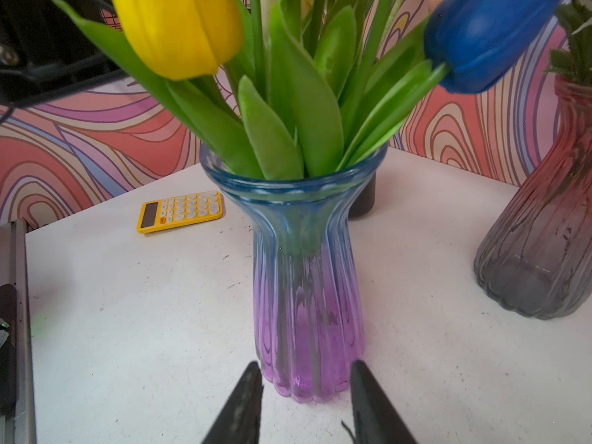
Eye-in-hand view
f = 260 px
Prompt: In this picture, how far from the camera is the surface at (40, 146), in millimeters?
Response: approximately 517 millimeters

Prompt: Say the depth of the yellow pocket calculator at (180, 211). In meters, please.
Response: approximately 0.483 meters

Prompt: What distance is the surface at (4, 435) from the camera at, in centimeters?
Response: approximately 25.2 centimeters

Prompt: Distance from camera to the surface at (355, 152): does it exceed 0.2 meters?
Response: nope

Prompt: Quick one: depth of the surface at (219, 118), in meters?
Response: approximately 0.099 meters

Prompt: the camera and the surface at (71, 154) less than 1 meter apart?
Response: yep

